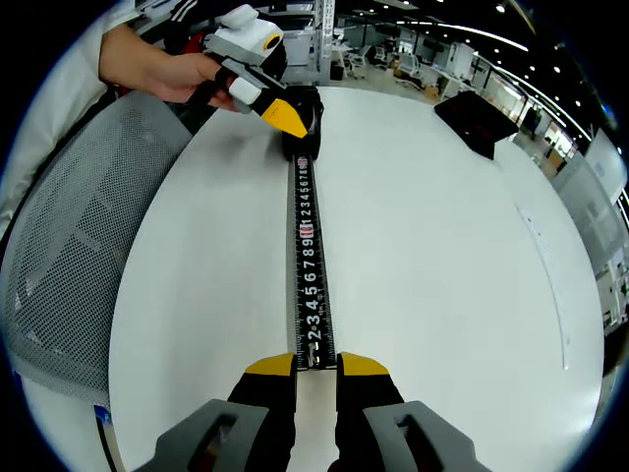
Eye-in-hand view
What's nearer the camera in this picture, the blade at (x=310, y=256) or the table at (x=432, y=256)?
The blade is closest.
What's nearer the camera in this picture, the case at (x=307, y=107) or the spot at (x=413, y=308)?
The spot at (x=413, y=308) is closest.
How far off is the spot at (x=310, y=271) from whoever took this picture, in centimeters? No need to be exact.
About 14 cm.
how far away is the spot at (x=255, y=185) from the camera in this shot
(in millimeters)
Somewhere near 218 mm.
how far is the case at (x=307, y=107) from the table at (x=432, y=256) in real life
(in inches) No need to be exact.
Around 8 in, point to point.
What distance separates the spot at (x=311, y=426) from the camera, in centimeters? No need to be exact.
I'd estimate 11 cm.
